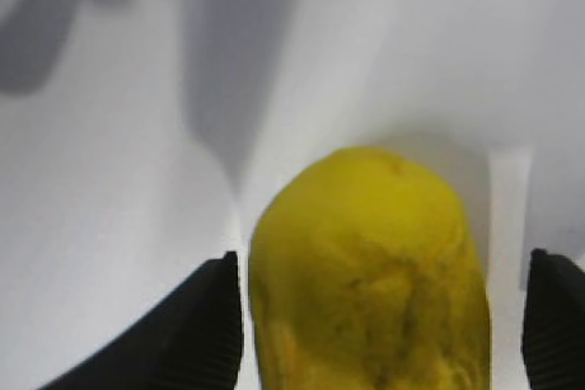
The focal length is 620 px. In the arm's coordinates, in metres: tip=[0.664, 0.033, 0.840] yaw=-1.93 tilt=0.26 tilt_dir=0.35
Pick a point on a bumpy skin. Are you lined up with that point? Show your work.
Bumpy skin: pixel (371, 325)
Spot straight below the gripper: (379, 299)
Offset right in the image ≈ 0.002 m
Offset up in the image ≈ 0.002 m
Image right, in the arm's axes = (cos(yaw), sin(yaw)) = (cos(-1.93), sin(-1.93)) = (-0.352, -0.936)
Image up, in the arm's axes = (-sin(yaw), cos(yaw)) = (0.936, -0.352)
Move = offset right × image right + offset up × image up = 0.002 × (-0.352, -0.936) + 0.002 × (0.936, -0.352) = (0.001, -0.003) m
Goal = tip + move = (0.664, 0.033) + (0.001, -0.003) = (0.665, 0.030) m
Length of the move = √(0.001² + (-0.003)²) = 0.003 m
Lined up (within 0.02 m)? 0.003 < 0.02, so yes
